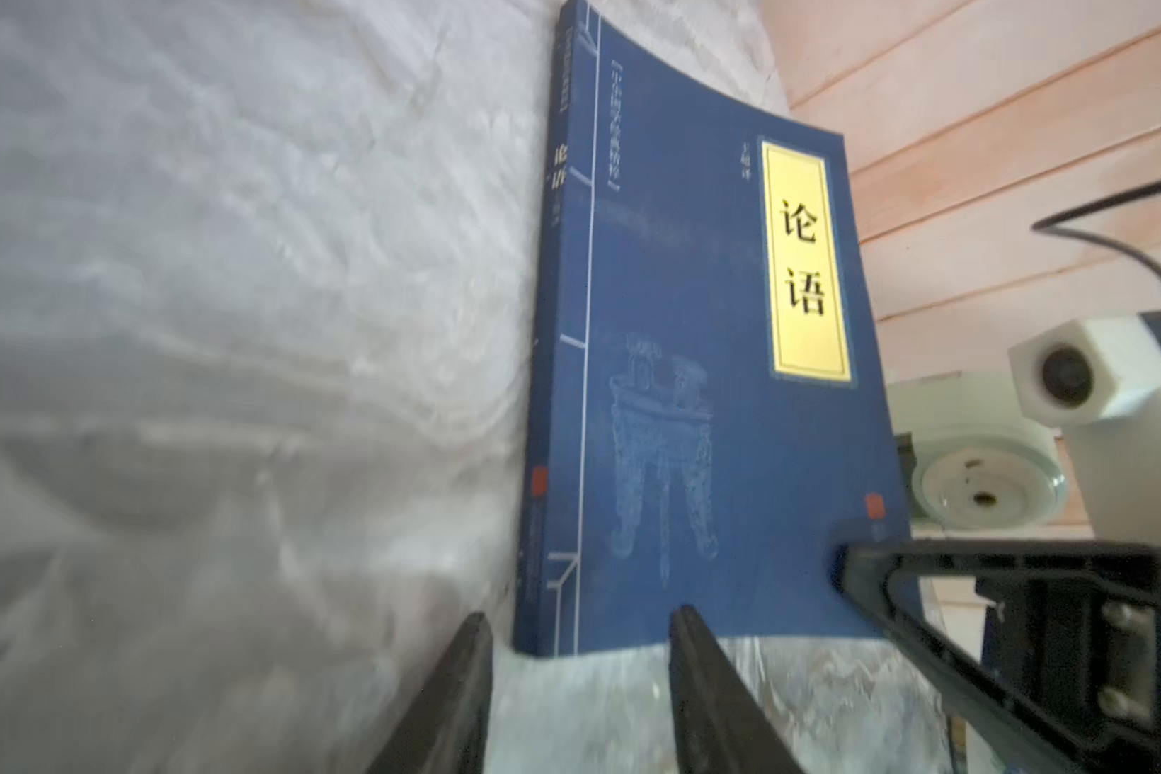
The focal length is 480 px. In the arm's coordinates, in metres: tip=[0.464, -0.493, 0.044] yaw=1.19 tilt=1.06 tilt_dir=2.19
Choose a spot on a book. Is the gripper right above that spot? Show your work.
Book: at (714, 447)
Spot straight below the gripper: (547, 622)
Error right in the picture ~ 0.053 m
Error up in the picture ~ 0.040 m
Picture right, in the arm's axes = (cos(yaw), sin(yaw)) = (cos(1.19), sin(1.19)) = (0.372, 0.928)
Picture up, in the arm's axes = (-sin(yaw), cos(yaw)) = (-0.928, 0.372)
Move = error right * picture right + error up * picture up = 0.053 * (0.372, 0.928) + 0.040 * (-0.928, 0.372) = (-0.017, 0.064) m
New position = tip + move = (0.464, -0.493) + (-0.017, 0.064) = (0.447, -0.429) m
Distance to move = sqrt((-0.017)**2 + 0.064**2) = 0.066 m
Lined up (within 0.02 m)? 0.066 >= 0.02, so no
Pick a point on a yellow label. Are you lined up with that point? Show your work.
Yellow label: at (808, 333)
Spot straight below the gripper: (547, 622)
Error right in the picture ~ 0.101 m
Error up in the picture ~ 0.084 m
Picture right, in the arm's axes = (cos(yaw), sin(yaw)) = (cos(1.19), sin(1.19)) = (0.372, 0.928)
Picture up, in the arm's axes = (-sin(yaw), cos(yaw)) = (-0.928, 0.372)
Move = error right * picture right + error up * picture up = 0.101 * (0.372, 0.928) + 0.084 * (-0.928, 0.372) = (-0.040, 0.125) m
New position = tip + move = (0.464, -0.493) + (-0.040, 0.125) = (0.424, -0.368) m
Distance to move = sqrt((-0.040)**2 + 0.125**2) = 0.131 m
Lined up (within 0.02 m)? 0.131 >= 0.02, so no
